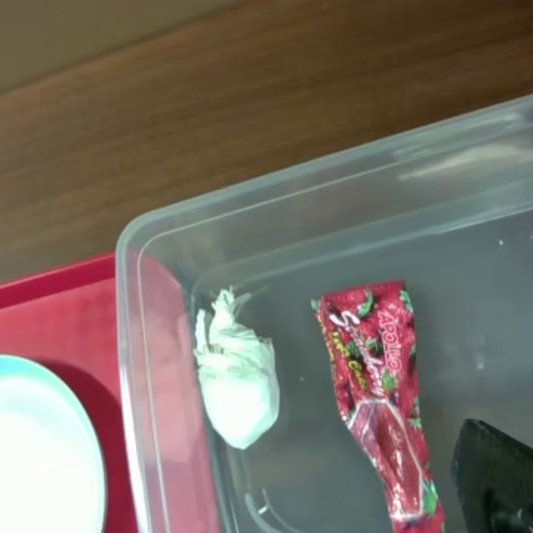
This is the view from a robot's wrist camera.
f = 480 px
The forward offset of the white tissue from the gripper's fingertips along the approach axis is 16 centimeters.
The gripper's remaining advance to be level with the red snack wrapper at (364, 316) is 17 centimeters.
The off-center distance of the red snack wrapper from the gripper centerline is 8 centimeters right.
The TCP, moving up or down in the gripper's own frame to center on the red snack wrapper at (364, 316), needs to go 7 centimeters down.
